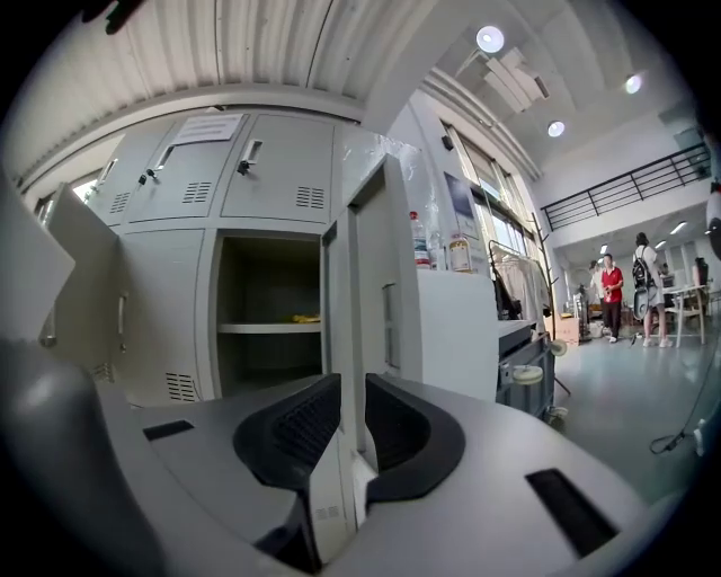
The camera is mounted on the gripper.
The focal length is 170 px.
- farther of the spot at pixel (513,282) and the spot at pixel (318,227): spot at pixel (513,282)
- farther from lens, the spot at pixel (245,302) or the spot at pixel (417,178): spot at pixel (417,178)
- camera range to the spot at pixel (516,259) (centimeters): 141
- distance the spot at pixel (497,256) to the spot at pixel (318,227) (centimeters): 194
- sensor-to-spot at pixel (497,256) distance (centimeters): 150
